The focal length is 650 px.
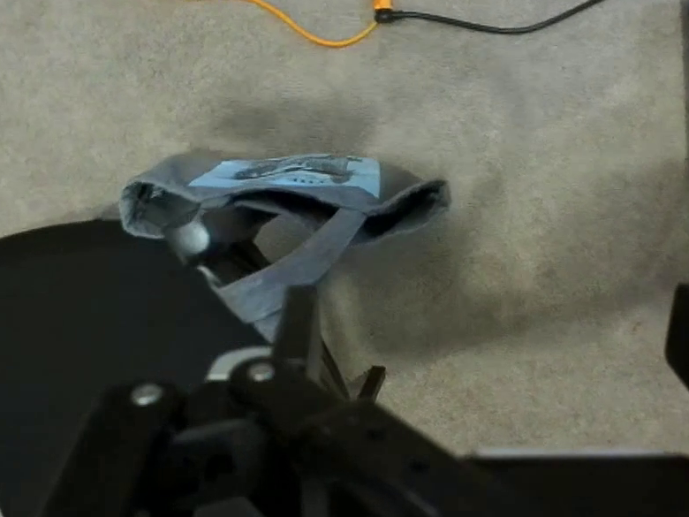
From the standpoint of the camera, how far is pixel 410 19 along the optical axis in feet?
4.094

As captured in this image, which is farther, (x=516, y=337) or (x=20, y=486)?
(x=516, y=337)

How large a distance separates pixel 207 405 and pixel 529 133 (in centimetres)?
123.6

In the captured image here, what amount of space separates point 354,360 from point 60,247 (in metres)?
0.729

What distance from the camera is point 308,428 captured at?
0.095 meters

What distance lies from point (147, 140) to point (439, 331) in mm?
728

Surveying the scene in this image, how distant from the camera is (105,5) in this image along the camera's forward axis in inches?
51.87

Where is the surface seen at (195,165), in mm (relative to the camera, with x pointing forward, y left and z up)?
(717, 162, 102)

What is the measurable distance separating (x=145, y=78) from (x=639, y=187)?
1.014m

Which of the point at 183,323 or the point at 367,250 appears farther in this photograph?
the point at 367,250

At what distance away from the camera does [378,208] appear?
63.1 centimetres

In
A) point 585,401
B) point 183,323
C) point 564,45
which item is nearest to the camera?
point 183,323

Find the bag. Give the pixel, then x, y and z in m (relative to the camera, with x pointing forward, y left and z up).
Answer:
[304, 175], at (0.699, 0.043, 0.090)

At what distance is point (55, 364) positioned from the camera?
82.6cm

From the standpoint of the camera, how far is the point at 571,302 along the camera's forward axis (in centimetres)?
131.4

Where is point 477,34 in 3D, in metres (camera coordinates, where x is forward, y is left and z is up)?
(1.236, -0.257, 0.432)

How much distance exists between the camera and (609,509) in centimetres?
8.5

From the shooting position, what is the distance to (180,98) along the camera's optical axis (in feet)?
4.383
